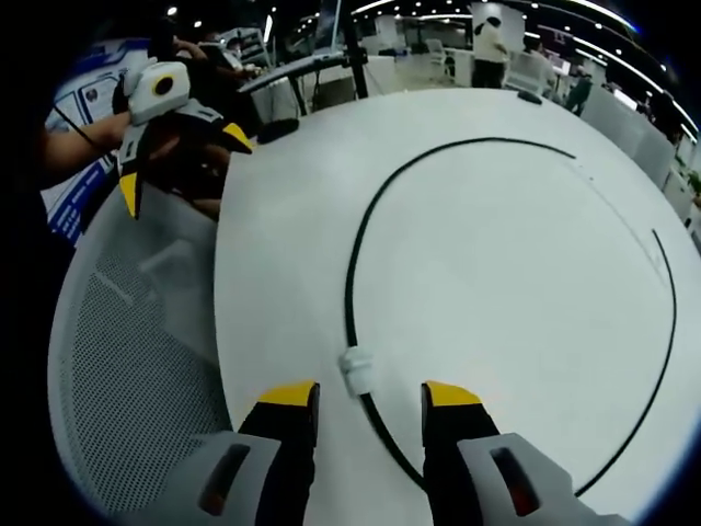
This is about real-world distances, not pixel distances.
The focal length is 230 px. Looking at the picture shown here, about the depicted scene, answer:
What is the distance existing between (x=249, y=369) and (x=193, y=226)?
0.241 metres

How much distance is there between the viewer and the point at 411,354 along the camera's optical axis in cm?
15.7

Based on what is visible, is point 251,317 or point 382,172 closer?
point 251,317

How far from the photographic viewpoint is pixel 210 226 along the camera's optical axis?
0.302 metres

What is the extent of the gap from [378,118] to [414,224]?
30.9 centimetres

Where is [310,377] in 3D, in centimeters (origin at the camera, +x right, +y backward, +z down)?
(-3.8, -15.8, 7.9)

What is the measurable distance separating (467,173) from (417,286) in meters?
0.181

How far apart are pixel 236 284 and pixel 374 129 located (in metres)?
0.340

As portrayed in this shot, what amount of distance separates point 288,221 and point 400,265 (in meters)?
0.140

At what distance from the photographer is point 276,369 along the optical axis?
0.540ft

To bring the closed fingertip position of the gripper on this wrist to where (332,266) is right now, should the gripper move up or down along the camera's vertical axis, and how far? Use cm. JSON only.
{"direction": "up", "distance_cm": 6.7}

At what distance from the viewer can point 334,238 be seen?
0.228 metres

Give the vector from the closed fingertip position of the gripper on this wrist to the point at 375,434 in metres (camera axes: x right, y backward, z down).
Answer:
(0.006, -0.004, 0.048)

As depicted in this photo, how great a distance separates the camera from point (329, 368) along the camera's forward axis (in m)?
0.160

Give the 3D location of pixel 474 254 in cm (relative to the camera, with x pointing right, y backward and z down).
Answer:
(10.3, -19.3, -1.6)

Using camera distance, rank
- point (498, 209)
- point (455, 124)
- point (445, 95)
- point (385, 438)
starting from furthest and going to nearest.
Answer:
point (445, 95)
point (455, 124)
point (498, 209)
point (385, 438)

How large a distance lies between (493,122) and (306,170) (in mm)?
395

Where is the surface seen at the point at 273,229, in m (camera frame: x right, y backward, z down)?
(-0.101, -0.253, -0.050)

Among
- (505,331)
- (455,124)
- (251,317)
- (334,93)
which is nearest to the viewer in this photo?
(505,331)

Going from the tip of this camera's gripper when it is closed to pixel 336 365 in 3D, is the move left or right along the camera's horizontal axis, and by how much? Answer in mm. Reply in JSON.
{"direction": "left", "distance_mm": 22}

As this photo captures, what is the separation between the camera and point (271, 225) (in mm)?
258

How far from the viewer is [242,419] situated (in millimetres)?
142

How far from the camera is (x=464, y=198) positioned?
23.3 centimetres

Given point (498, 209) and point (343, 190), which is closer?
point (498, 209)

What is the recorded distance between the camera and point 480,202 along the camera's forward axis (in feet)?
0.745

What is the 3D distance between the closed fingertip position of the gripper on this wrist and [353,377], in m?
0.025

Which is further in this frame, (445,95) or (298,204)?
(445,95)
